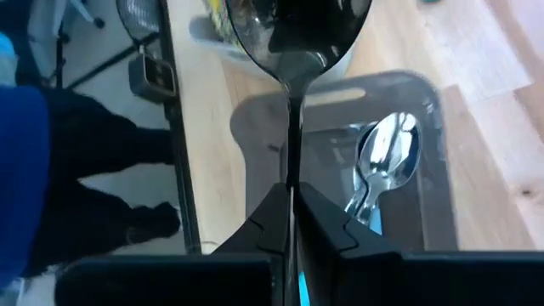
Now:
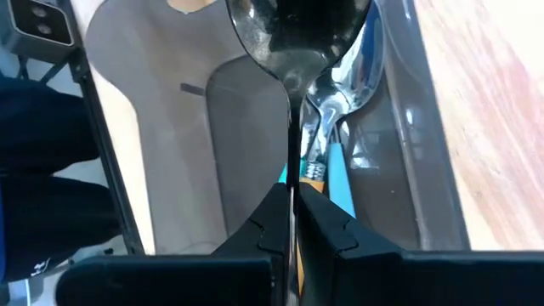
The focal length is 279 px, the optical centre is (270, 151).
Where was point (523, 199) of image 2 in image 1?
hidden
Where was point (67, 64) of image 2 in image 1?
[163, 105]
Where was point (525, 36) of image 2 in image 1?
[505, 160]
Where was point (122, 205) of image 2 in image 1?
[193, 223]
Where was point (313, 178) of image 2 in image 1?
hidden
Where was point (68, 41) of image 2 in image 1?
[172, 90]
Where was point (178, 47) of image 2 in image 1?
[262, 113]
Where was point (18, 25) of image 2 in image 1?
[147, 78]
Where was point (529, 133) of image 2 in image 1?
[505, 221]
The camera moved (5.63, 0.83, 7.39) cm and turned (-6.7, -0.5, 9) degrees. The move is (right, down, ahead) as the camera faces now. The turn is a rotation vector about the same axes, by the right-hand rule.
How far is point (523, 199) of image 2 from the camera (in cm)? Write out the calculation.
In image 1: hidden, so can't triangulate
Estimated depth ≈ 12.6 cm
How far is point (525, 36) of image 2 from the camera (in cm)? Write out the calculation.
In image 1: (505, 160)
Lens distortion: small
With the camera's turn undone = (505, 160) rotated by (6.7, 0.5, -9) degrees = (508, 90)
Disparity in y = 90 - 36 = 54 px
Pixels from centre = 90 - 151 = -61 px
Depth = (focal length * move down - pixels from centre * move ahead) / disparity = (279 * 0.83 - (-61) * 7.39) / 54 = (231.57 - (-450.79)) / 54 = 682.36 / 54 = 12.6 cm
